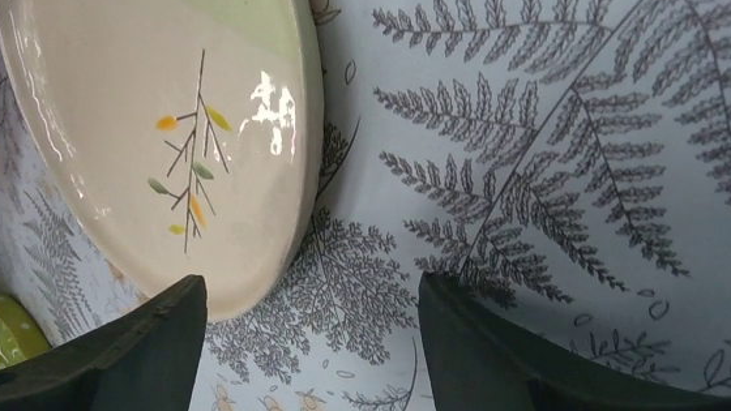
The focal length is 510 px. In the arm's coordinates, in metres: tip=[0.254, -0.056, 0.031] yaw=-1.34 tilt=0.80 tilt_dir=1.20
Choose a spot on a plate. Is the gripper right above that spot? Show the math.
Plate: at (155, 28)
Where the gripper would land: (361, 254)
Error right in the image ≈ -0.096 m
Error up in the image ≈ 0.064 m
Image right, in the arm's axes = (cos(yaw), sin(yaw)) = (cos(-1.34), sin(-1.34)) = (0.229, -0.973)
Image up, in the arm's axes = (-sin(yaw), cos(yaw)) = (0.973, 0.229)
Move = error right × image right + error up × image up = -0.096 × (0.229, -0.973) + 0.064 × (0.973, 0.229) = (0.040, 0.108) m
Goal = tip + move = (0.254, -0.056) + (0.040, 0.108) = (0.294, 0.052) m
Distance to move = √(0.040² + 0.108²) = 0.115 m
Lined up (within 0.02 m)? 0.115 ≥ 0.02, so no
